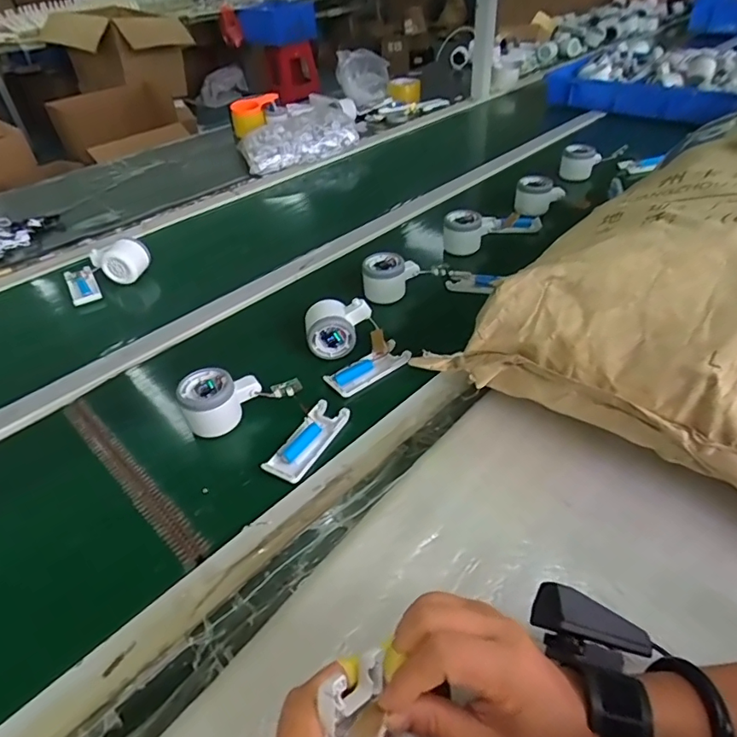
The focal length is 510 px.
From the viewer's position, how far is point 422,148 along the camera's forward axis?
4.997 feet

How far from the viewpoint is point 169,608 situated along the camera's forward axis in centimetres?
40.6

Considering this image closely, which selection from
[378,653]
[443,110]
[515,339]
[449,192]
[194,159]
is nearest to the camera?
[378,653]

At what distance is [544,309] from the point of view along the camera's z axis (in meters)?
0.417

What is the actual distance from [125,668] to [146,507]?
143 millimetres

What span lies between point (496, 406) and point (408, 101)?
1.203m

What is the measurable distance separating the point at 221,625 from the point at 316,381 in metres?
0.276

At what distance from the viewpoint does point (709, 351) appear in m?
0.355

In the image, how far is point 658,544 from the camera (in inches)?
16.18

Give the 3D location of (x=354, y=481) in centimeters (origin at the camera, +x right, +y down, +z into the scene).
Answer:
(-1.3, 10.7, 48.4)

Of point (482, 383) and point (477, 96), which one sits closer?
point (482, 383)

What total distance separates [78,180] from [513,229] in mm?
953

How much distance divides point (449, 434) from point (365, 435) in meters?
0.091

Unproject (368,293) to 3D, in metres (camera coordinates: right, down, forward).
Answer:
(-0.001, -0.106, 0.716)

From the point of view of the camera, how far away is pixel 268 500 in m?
0.480

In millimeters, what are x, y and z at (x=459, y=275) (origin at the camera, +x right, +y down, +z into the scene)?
(132, -136, 745)

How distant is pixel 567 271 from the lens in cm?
41.4

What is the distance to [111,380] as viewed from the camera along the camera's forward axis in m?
0.641

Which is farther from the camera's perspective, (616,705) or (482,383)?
(482,383)

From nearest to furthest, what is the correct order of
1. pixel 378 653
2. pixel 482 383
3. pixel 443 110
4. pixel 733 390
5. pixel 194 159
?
1. pixel 378 653
2. pixel 733 390
3. pixel 482 383
4. pixel 194 159
5. pixel 443 110

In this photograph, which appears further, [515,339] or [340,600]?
[515,339]

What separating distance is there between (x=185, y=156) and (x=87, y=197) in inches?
10.58

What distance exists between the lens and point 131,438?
1.818 ft
